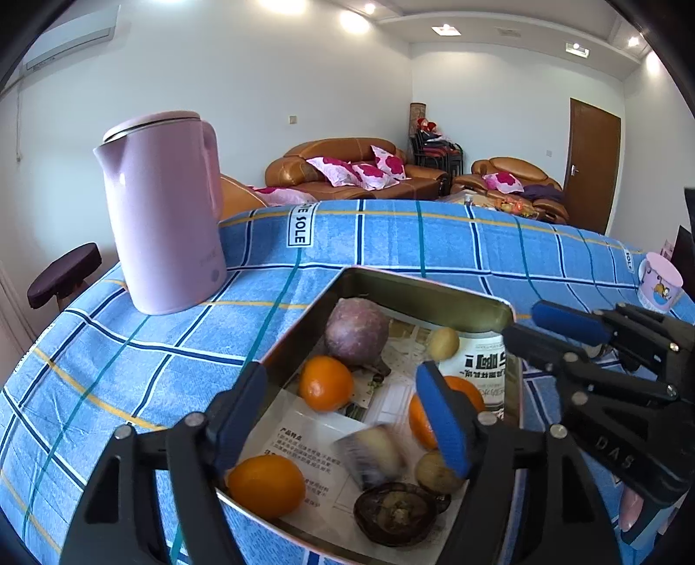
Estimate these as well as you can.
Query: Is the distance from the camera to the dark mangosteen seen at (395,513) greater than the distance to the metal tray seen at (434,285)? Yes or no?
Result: No.
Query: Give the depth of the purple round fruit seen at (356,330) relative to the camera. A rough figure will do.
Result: Around 169 mm.
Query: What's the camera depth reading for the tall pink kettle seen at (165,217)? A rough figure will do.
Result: Around 217 mm.
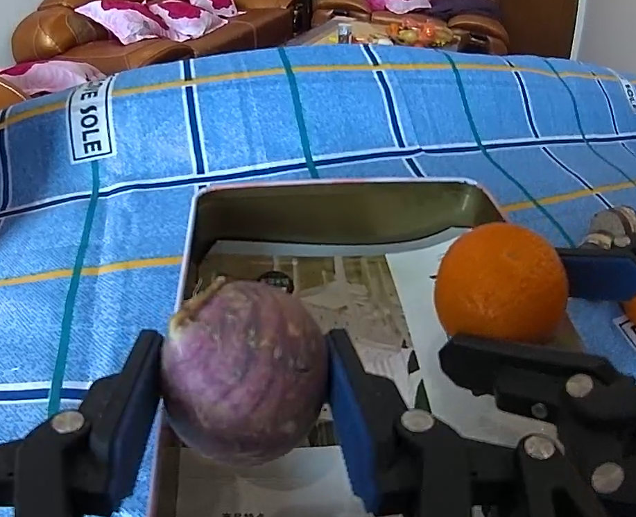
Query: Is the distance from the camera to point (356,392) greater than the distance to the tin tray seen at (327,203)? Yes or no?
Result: No.
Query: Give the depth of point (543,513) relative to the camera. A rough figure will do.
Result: Around 57 mm.
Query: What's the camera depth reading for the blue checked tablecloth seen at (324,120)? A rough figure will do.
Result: Around 309 mm.
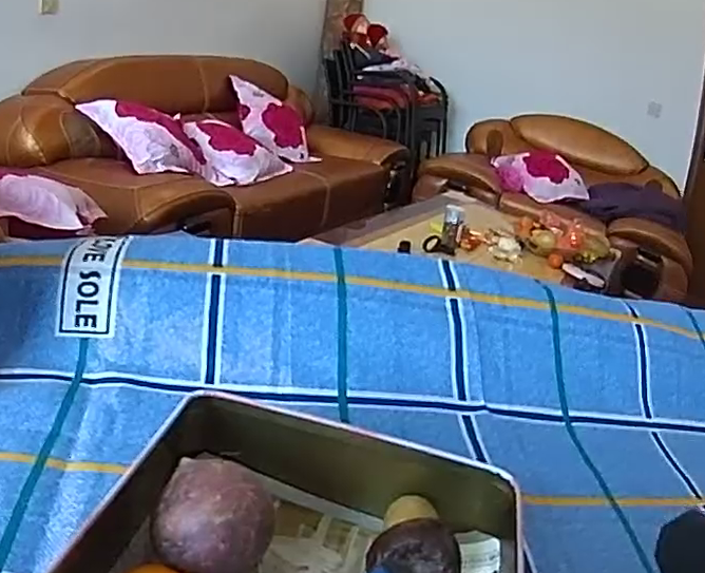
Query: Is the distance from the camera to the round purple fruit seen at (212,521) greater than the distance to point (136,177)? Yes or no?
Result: No.
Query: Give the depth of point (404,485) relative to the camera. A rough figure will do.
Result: Around 277 mm.
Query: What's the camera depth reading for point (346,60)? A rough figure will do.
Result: Around 3979 mm.
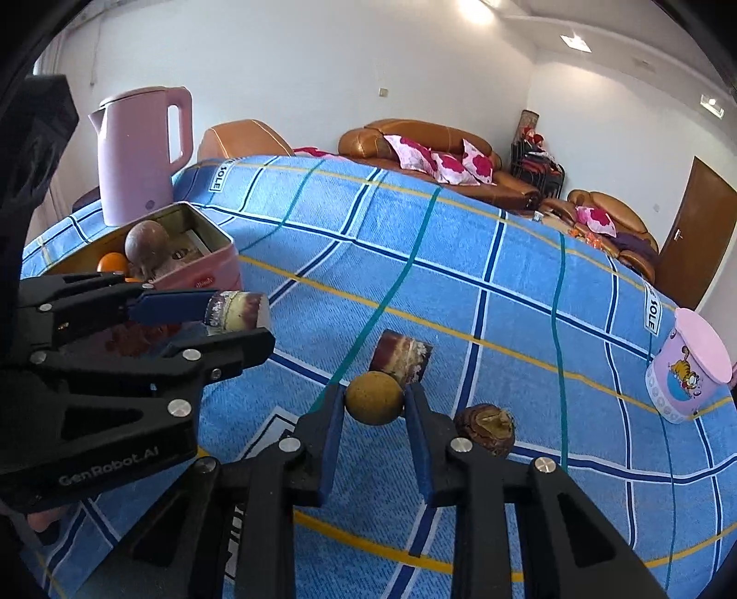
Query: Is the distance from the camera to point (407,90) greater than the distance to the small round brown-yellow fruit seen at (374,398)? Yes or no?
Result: Yes.
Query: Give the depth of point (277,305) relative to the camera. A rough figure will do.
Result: Around 209 mm.
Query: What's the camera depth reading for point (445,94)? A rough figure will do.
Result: Around 2274 mm.
